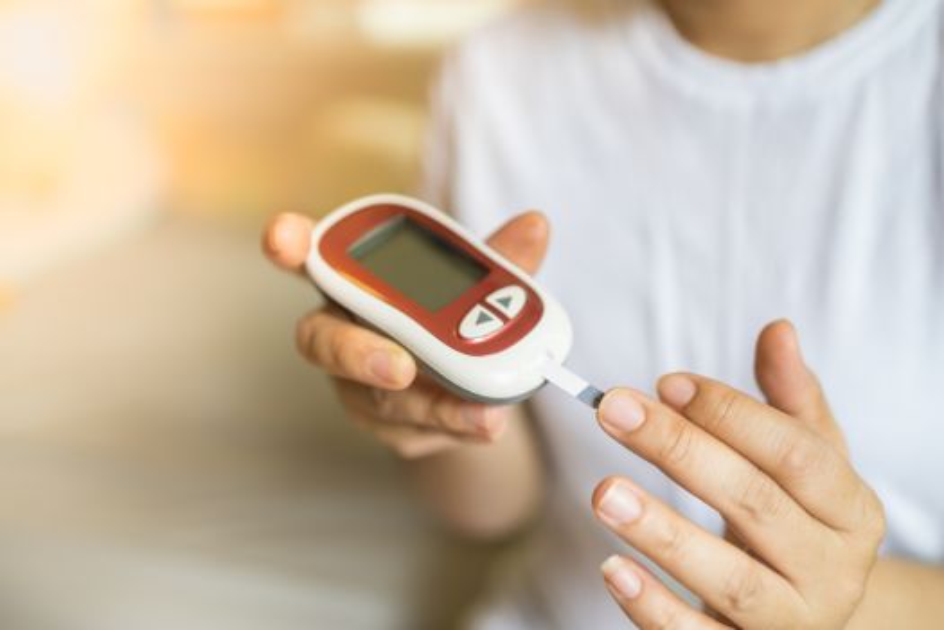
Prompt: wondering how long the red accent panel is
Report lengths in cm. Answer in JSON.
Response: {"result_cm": 7.0}

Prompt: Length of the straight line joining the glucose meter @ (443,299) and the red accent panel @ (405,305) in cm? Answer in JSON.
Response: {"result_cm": 1.2}

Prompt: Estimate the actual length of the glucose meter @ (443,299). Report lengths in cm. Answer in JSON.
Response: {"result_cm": 10.4}

